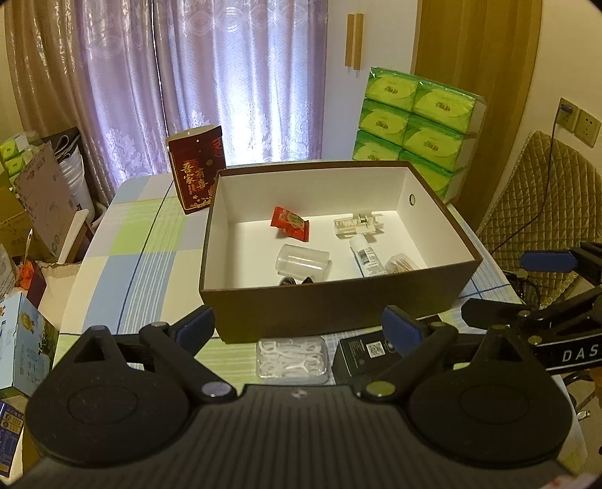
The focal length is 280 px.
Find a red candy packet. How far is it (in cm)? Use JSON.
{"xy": [285, 219], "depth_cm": 47.3}
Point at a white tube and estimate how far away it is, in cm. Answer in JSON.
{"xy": [371, 267], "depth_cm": 42.2}
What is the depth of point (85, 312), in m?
0.357
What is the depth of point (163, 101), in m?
1.171
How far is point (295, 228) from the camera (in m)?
0.479
